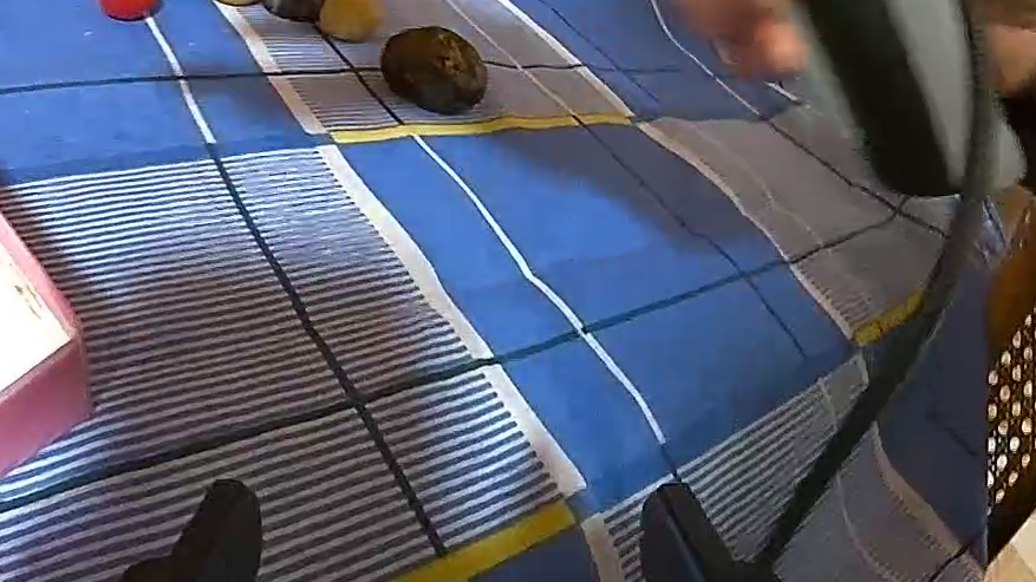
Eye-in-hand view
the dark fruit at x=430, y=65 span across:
46 mm
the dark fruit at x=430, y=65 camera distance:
283 mm
